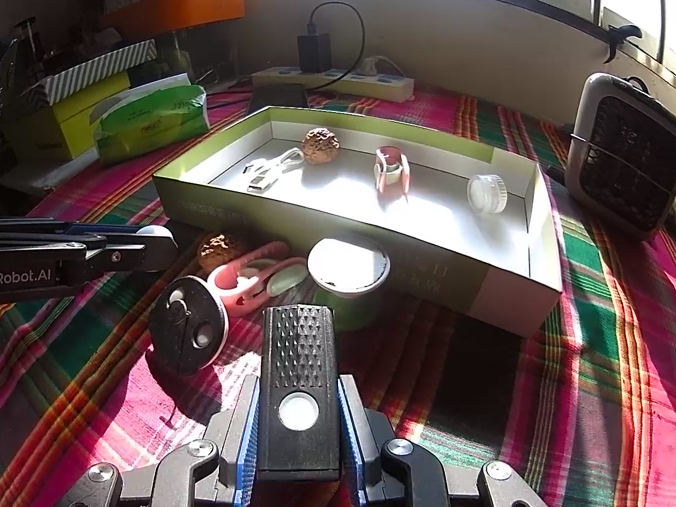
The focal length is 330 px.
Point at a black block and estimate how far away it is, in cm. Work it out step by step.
Pixel: (298, 371)
Edge pixels: (259, 392), (338, 392)
Apparent span = 338 - 259 = 79 px
Physical span ~ 2.7 cm
Depth = focal length * physical span / apparent span = 330 * 2.7 / 79 = 11.3 cm
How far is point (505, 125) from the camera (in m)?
0.336
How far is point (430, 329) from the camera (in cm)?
14.7
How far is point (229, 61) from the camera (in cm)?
53.0
